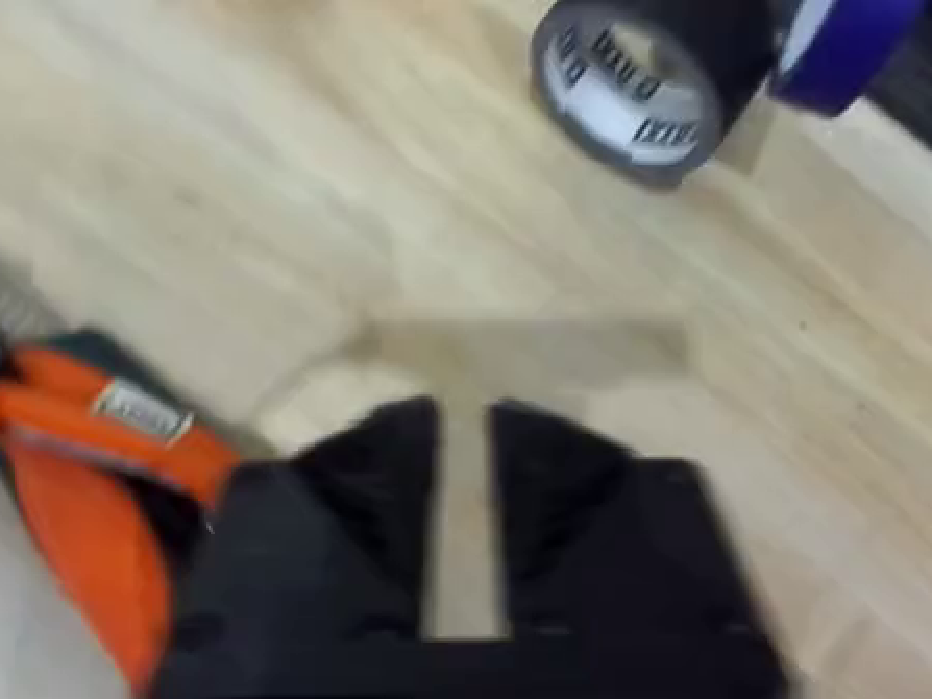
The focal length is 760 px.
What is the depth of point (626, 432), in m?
0.390
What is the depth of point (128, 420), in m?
0.317
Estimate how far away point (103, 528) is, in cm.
29.4
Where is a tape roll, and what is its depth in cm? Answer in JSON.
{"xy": [687, 42], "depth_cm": 28.2}
